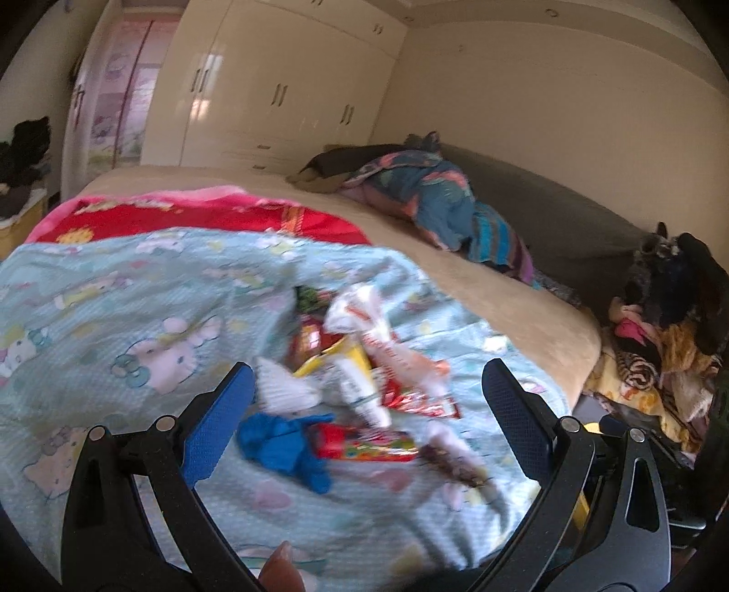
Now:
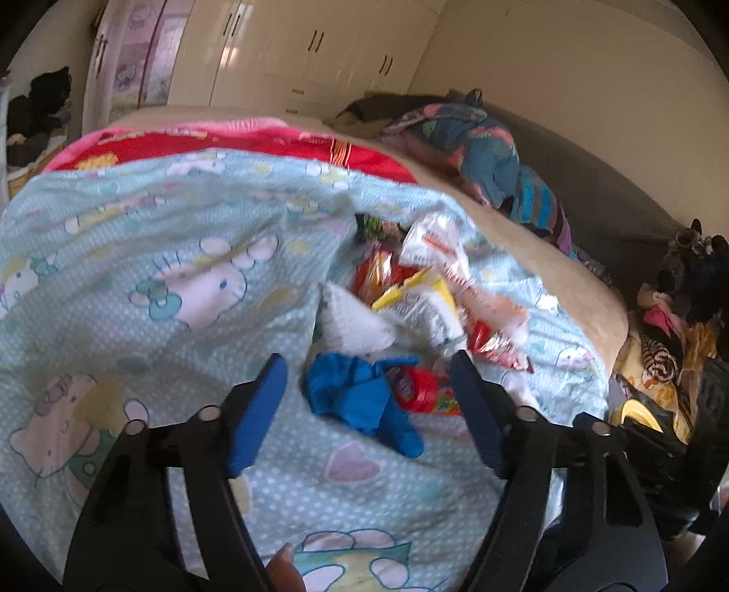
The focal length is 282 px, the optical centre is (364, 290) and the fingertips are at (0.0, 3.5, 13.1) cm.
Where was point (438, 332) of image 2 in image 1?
[351, 393]
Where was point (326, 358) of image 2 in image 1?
[253, 418]
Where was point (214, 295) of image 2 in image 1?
[174, 368]
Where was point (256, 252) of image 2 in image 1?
[205, 331]
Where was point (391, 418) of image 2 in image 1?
[305, 462]
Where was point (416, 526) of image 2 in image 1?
[331, 547]
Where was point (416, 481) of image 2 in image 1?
[326, 512]
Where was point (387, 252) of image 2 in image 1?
[316, 323]
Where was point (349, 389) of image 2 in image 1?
[268, 440]
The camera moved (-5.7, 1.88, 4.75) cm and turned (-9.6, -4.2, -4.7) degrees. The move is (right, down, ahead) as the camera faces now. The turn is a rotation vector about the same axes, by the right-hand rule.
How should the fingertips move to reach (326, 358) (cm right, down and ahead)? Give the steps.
Match in image 1: (253, 418)
Lens distortion: too large to triangulate
Estimated depth ~ 16.8 cm
Right of the camera ~ -2.3 cm
Down from the camera ~ 4.2 cm
From the fingertips = (right, down, depth) - fingertips = (-2.3, 4.2, 16.8) - (0.0, 3.5, 13.1) = (-2.3, 0.7, 3.7) cm
Between the fingers? no
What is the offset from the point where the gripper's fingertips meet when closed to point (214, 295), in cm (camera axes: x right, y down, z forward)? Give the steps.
Match in image 1: (174, 368)
Lens distortion: too large to triangulate
Estimated depth ~ 19.7 cm
Right of the camera ~ -11.7 cm
Down from the camera ~ 0.4 cm
From the fingertips = (right, down, depth) - fingertips = (-11.7, 0.4, 19.7) - (0.0, 3.5, 13.1) = (-11.7, -3.1, 6.6) cm
Between the fingers? no
